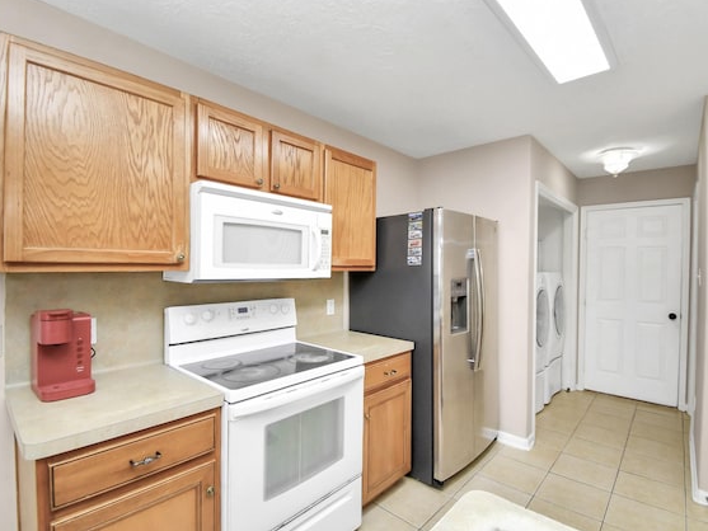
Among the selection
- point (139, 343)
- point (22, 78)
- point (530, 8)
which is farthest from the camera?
point (139, 343)

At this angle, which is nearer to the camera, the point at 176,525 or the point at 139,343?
the point at 176,525

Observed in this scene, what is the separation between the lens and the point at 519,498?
230 cm

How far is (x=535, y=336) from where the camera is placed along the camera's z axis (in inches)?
129

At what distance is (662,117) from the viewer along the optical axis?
2.58 metres

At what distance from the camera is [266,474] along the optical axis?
60.7 inches

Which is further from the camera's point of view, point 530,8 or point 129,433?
point 530,8

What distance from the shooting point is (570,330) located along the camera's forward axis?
430cm

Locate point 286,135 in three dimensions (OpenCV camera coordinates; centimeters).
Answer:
(-37, -72, 201)

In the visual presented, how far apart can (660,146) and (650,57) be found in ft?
5.76

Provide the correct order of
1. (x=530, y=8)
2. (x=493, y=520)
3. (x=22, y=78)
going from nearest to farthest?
(x=493, y=520), (x=22, y=78), (x=530, y=8)

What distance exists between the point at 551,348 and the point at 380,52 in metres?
3.42

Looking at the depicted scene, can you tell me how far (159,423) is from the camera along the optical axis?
1271 millimetres

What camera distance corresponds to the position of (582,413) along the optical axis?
3627 millimetres

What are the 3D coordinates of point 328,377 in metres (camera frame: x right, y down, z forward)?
(-0.13, 0.55, 1.80)

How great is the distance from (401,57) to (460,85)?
0.48 m

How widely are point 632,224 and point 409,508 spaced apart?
149 inches

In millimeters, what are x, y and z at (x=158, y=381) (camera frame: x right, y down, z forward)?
(-832, 493, 1550)

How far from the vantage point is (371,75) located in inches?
80.9

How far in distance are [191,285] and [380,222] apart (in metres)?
1.34

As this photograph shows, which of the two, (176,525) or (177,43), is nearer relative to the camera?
(176,525)

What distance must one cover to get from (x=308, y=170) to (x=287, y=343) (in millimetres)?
1065

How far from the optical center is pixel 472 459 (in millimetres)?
2607
